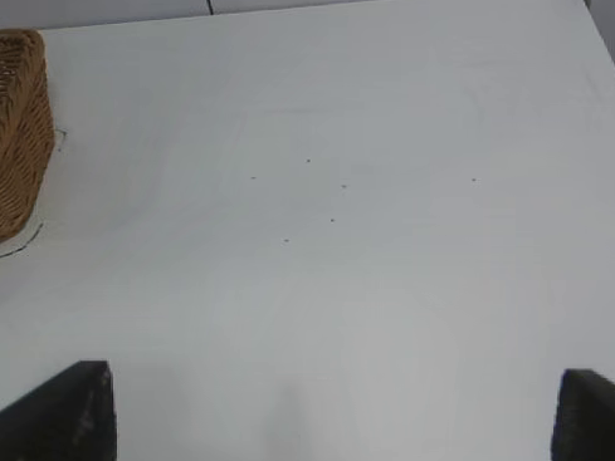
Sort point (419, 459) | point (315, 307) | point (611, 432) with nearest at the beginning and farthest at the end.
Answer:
1. point (611, 432)
2. point (419, 459)
3. point (315, 307)

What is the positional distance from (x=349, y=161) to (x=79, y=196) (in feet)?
0.722

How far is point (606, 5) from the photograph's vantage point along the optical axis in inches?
24.30

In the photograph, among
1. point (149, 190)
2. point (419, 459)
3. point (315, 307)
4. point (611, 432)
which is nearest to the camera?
point (611, 432)

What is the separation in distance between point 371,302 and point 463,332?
0.063 metres

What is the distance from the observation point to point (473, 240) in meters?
0.453

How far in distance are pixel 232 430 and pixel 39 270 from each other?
20.5 centimetres

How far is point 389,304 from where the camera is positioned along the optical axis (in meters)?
0.423

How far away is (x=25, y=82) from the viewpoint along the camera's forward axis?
50.3cm

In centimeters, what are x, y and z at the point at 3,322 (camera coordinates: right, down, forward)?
(-20.7, 6.3, 45.1)

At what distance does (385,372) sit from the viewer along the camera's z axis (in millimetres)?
386

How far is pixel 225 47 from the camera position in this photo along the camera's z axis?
67.4cm

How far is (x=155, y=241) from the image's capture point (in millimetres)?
490

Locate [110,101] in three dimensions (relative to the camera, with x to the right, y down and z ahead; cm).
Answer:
(-18.7, -12.3, 62.8)

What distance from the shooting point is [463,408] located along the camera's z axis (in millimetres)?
364

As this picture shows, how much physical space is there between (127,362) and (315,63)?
0.352 meters

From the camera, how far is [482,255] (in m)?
0.442

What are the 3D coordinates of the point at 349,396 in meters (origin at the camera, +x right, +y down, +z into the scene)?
(0.025, 0.098, 0.379)

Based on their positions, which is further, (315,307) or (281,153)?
(281,153)

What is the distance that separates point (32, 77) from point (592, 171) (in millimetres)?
436

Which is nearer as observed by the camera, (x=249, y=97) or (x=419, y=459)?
(x=419, y=459)

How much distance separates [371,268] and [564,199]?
15.4cm
